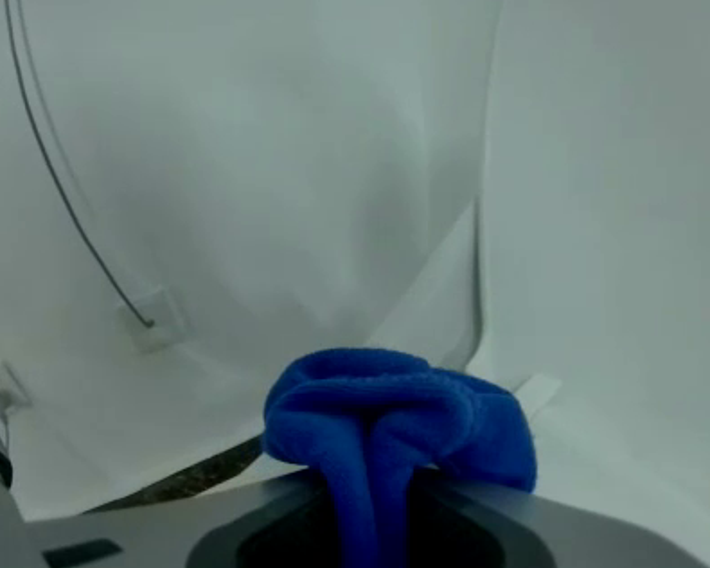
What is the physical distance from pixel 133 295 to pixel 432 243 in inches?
23.67

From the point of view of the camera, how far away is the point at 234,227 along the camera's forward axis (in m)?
0.431

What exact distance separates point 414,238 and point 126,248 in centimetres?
55.1

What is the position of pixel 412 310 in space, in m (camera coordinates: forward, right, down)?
(0.157, 0.034, 0.015)

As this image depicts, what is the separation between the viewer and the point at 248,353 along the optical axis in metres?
0.500

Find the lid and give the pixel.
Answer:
[694,238]

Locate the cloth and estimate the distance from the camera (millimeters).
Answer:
(398, 425), 86 millimeters

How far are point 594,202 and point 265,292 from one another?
1.564ft

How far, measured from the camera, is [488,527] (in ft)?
0.156

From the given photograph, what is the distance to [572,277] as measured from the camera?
0.102 metres

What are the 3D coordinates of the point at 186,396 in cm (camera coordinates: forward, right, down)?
(44.7, -32.8, 20.2)

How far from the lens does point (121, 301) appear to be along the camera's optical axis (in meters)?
0.358

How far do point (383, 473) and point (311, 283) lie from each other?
468 mm

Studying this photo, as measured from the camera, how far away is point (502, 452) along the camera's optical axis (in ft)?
0.273

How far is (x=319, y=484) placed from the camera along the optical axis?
74 millimetres

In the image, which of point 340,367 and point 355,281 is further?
point 355,281

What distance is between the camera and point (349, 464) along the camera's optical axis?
0.254 feet

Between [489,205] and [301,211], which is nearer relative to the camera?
[489,205]

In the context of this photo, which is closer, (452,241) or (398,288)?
(452,241)
